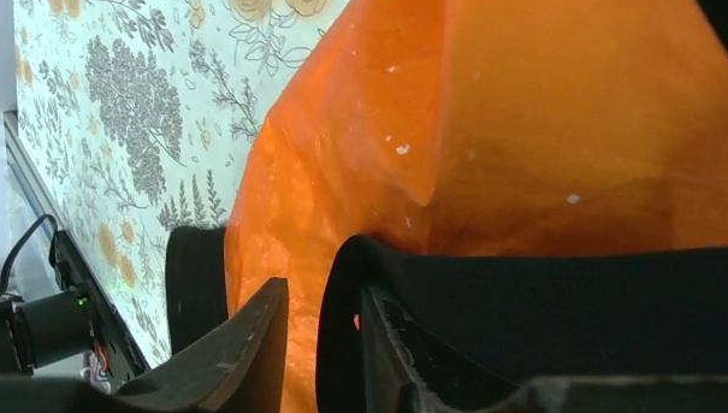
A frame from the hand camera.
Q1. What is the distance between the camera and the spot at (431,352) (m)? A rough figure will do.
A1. 0.09 metres

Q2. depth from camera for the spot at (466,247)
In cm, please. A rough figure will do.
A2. 12 centimetres

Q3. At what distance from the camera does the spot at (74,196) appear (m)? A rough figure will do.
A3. 0.48 metres

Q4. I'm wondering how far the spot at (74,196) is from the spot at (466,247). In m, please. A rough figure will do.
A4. 0.47 metres

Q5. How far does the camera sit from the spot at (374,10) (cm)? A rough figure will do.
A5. 12 centimetres

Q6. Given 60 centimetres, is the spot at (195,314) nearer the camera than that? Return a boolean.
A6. true

